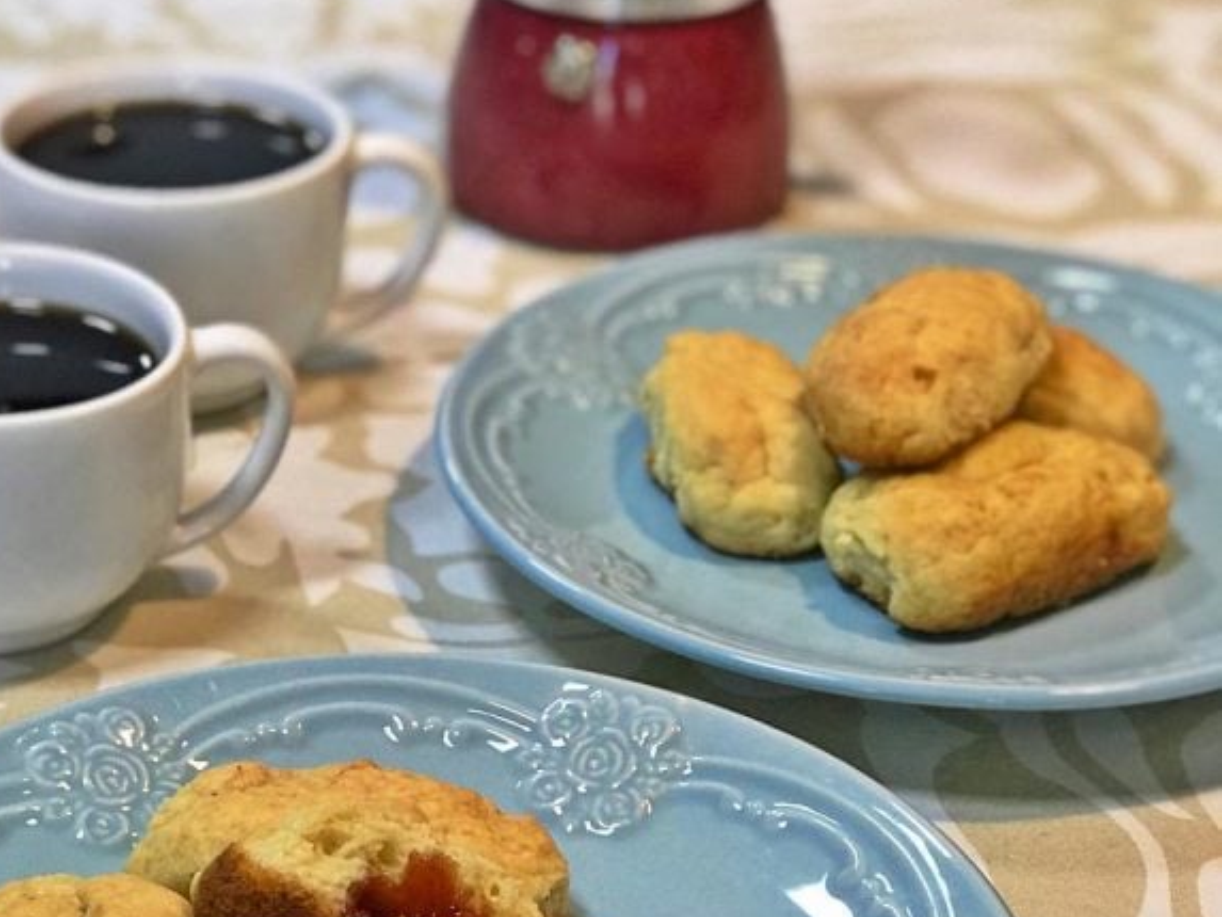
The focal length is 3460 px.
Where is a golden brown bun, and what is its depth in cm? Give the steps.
Location: (344, 794)
Endpoints: (156, 811), (549, 837)
Apparent size = sqrt((549 - 156)^2 + (837 - 811)^2) = 394 px
Physical size: about 6.5 cm
Distance = focal length * physical size / apparent size = 3460 * 6.5 / 394 = 57.1 cm
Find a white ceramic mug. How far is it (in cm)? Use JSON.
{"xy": [5, 474], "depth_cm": 64.3}
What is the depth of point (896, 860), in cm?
58.7
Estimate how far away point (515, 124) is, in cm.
85.4
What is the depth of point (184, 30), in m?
0.99
